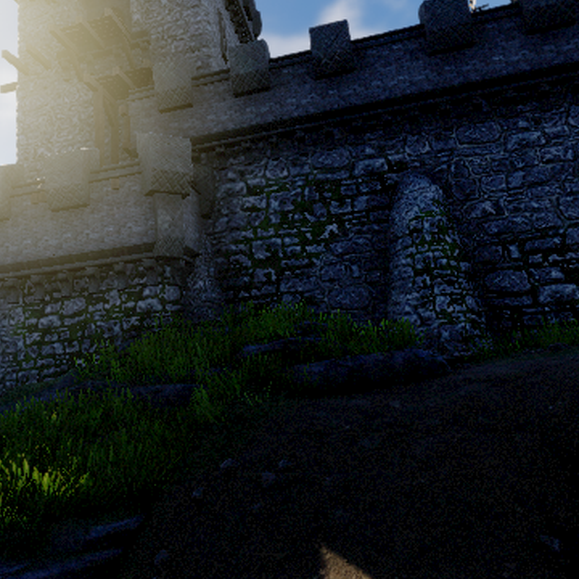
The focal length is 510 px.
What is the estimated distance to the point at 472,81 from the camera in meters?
17.4

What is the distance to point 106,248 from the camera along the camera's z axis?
1556 centimetres

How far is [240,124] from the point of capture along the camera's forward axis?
18.5 metres

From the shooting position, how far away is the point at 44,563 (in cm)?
681

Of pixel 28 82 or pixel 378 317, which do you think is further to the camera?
pixel 28 82

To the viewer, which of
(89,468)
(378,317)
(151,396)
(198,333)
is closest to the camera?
(89,468)

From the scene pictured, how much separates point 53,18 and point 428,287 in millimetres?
21608

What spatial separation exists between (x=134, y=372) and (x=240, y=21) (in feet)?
78.8

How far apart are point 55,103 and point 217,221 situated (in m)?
11.0

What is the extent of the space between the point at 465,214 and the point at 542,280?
3005mm

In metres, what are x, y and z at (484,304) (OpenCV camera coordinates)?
(5.99, 0.40, 17.00)

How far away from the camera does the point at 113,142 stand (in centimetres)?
2161

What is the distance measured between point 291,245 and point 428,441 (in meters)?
10.5

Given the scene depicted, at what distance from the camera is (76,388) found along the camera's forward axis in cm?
1194

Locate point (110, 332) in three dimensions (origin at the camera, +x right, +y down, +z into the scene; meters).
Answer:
(-5.68, 1.31, 15.77)

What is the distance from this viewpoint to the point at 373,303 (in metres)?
17.5

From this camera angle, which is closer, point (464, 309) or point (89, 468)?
point (89, 468)

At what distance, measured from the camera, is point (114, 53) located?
21967 mm

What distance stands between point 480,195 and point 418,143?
8.66 ft

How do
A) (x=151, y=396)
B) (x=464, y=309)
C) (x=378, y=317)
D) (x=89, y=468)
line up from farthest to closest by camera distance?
(x=378, y=317) > (x=464, y=309) > (x=151, y=396) > (x=89, y=468)

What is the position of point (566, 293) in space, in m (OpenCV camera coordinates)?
(8.25, 0.03, 16.72)

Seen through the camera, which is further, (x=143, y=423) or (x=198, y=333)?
(x=198, y=333)

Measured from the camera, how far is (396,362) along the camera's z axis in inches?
474
